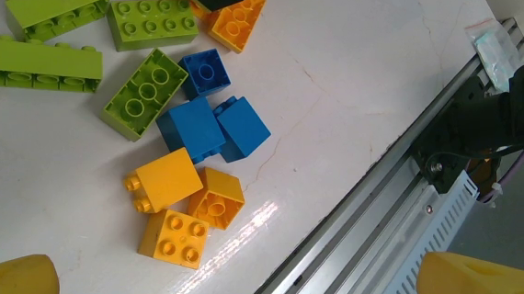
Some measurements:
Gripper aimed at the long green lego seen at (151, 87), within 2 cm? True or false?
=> False
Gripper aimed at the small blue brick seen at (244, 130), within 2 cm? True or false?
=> False
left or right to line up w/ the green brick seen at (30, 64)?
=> left
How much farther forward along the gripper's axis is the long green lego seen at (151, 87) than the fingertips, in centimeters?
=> 18.1
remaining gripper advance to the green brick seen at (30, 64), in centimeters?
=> 14.3
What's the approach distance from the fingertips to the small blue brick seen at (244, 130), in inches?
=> 7.2
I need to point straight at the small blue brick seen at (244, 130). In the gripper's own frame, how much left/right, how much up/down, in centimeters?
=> right by 0.8, down by 4.2
